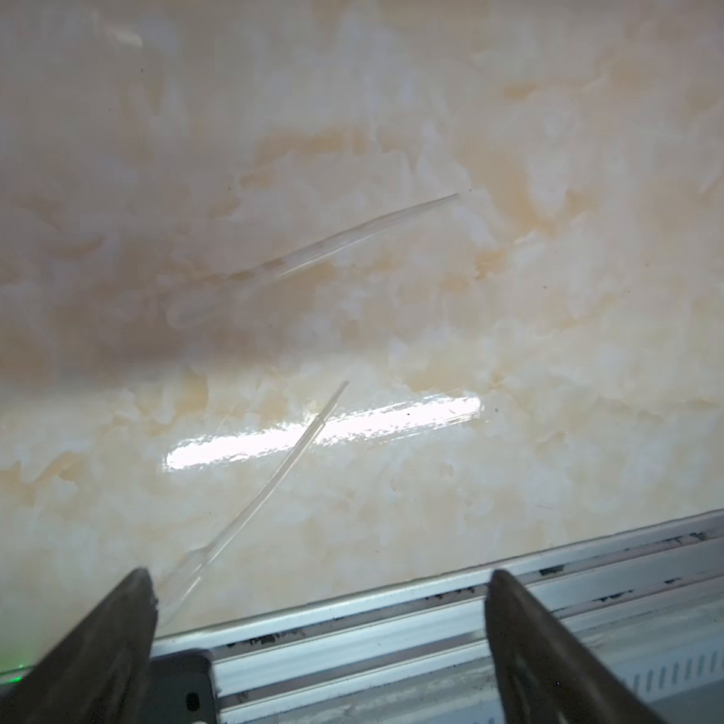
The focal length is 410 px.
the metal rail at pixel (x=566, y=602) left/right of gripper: right
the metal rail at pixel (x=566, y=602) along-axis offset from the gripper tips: 10.1 centimetres
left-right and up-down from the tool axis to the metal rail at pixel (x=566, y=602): right 16.1 centimetres, down 15.4 centimetres
